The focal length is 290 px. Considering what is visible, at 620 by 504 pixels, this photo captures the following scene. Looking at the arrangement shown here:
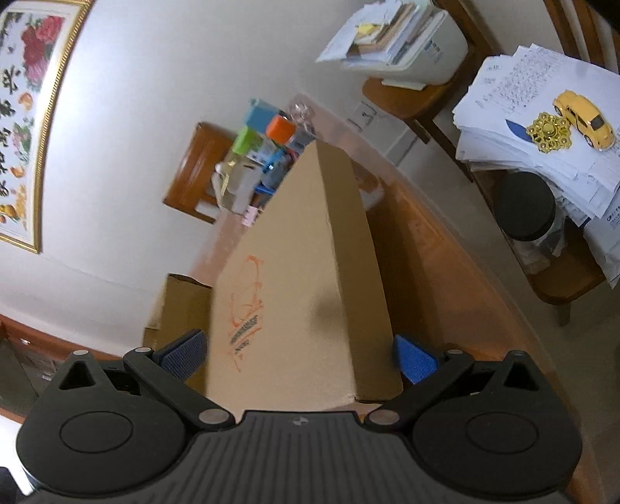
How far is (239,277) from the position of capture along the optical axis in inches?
11.51

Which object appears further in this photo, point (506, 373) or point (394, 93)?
point (394, 93)

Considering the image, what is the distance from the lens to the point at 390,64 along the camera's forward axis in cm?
59.6

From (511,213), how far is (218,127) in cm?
106.4

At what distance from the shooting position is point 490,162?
1.199ft

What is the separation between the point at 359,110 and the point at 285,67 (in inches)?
14.37

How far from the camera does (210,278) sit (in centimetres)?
57.1

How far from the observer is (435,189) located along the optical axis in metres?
1.113

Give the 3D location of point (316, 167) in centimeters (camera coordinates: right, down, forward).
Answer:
(1.1, -6.7, 18.9)

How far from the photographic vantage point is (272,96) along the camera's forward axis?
3.209 feet

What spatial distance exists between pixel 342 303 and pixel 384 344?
28 mm

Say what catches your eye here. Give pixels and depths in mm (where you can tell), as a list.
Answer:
- yellow toy car (585,118)
- flat box (295,291): 178 mm
- black-lidded jar (525,209): 274 mm

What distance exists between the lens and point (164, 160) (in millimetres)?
1069

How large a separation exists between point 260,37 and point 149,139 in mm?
599

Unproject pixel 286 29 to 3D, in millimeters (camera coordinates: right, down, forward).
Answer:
(-50, -854, 785)

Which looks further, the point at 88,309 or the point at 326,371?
the point at 88,309

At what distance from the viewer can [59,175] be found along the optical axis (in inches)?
37.48

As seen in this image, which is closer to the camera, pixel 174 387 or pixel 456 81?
pixel 174 387
